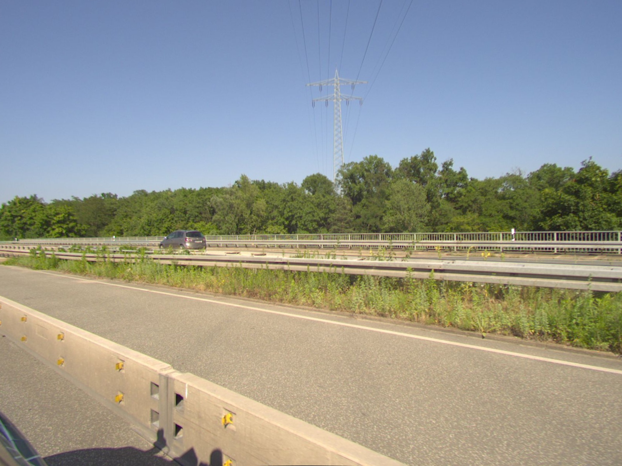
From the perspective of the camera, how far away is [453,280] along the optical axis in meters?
6.92

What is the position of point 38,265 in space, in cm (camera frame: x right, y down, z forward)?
(-1346, 158, 1907)

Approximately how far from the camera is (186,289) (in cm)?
1069

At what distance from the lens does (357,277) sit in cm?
824

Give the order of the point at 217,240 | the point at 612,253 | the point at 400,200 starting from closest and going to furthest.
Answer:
the point at 612,253
the point at 217,240
the point at 400,200

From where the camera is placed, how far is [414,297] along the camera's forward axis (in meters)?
7.66

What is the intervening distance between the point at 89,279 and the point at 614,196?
78.5ft

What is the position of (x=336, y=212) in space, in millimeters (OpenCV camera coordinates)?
(4552, -3660, 70674)

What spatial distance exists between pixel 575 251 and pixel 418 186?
48687mm

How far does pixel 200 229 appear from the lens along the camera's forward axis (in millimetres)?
72173

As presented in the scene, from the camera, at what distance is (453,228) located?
220 feet

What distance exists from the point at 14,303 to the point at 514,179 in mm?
74352

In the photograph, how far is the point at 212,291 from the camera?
10092mm

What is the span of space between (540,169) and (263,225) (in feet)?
173

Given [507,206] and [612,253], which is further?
[507,206]

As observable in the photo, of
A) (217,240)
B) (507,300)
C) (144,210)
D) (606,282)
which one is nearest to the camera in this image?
(606,282)

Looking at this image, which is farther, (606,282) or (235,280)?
(235,280)

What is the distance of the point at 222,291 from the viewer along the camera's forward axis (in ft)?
32.0

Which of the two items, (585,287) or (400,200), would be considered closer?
(585,287)

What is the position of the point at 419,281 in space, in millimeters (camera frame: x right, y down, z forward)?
(1970, 850, 7045)

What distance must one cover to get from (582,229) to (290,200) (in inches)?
2131

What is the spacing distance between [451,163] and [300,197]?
31.6 meters

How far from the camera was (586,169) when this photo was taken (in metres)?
19.7
